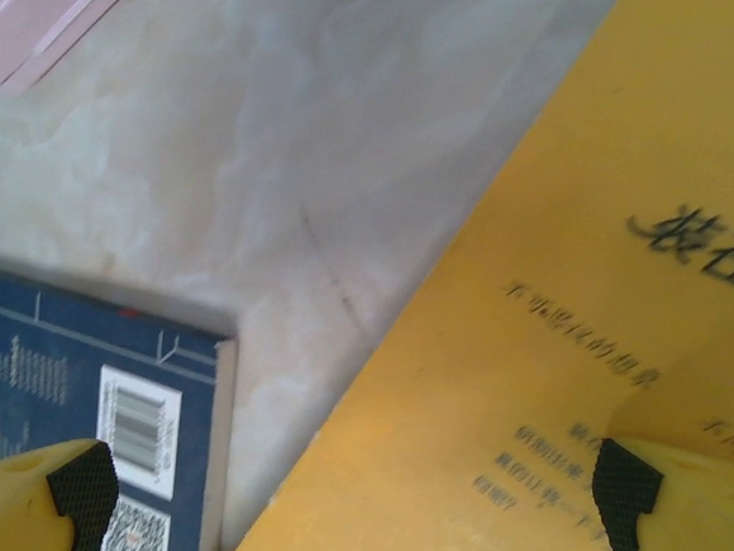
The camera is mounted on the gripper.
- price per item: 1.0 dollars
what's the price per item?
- the price per item is 1.0 dollars.
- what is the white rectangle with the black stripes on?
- it's on the dark blue book.
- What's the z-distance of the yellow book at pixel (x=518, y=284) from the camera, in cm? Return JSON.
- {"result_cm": 9.7}
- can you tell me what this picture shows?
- a close view of a yellow book with chinese writing and a dark blue book with a barcode on a pale marbled surface, with part of something pink in the corner and gripper fingers at the bottom edges.
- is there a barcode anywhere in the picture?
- yes, there is
